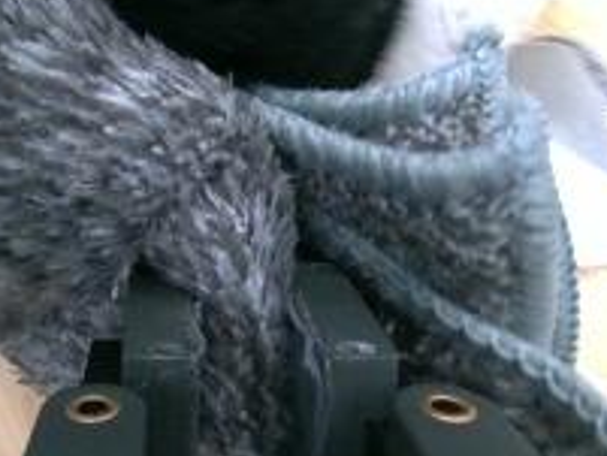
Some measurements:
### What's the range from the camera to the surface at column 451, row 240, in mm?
93 millimetres

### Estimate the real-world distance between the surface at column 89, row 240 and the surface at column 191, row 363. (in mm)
26 millimetres

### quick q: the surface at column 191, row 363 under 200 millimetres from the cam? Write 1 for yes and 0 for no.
1

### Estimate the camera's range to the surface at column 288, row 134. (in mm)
93 millimetres

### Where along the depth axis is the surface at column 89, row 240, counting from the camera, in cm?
8.8 centimetres

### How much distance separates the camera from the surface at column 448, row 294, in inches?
3.8 inches

